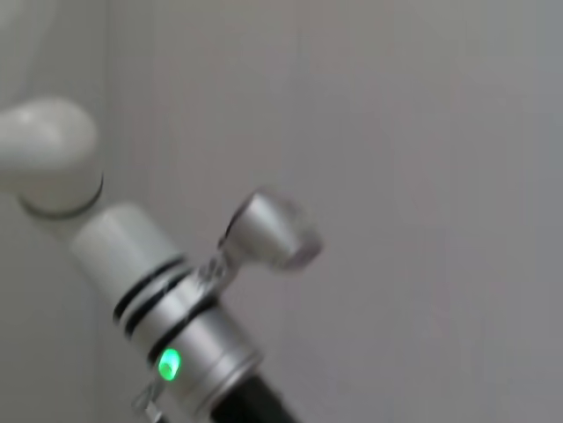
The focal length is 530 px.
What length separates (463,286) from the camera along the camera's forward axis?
51.5 centimetres

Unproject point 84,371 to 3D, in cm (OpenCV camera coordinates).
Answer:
(-45.3, 35.3, 119.7)

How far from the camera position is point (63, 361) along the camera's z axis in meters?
1.174

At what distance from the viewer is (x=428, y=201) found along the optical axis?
0.545 metres

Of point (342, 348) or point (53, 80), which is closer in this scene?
point (342, 348)

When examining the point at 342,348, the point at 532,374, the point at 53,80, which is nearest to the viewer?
the point at 532,374

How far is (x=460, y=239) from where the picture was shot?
0.519 meters

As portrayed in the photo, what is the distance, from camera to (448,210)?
529 millimetres

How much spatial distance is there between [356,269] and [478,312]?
0.507ft

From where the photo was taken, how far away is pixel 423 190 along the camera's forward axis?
0.550m

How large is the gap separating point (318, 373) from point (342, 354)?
0.166 feet

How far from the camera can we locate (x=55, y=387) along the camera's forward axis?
1170mm

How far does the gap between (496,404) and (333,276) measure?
0.227 meters

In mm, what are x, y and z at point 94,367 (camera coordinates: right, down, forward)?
(-435, 349, 1212)

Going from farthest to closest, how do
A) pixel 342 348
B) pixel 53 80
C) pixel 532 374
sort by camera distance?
pixel 53 80, pixel 342 348, pixel 532 374

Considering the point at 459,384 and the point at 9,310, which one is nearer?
the point at 459,384

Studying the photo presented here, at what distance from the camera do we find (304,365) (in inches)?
26.85

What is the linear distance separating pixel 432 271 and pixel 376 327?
0.329 ft

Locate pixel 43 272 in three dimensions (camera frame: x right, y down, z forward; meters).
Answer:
(-0.517, 0.127, 1.140)

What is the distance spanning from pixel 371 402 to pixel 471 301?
17.8 cm

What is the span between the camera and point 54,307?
115.9 cm

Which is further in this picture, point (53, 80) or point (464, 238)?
point (53, 80)

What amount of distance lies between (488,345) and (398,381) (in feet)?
0.392
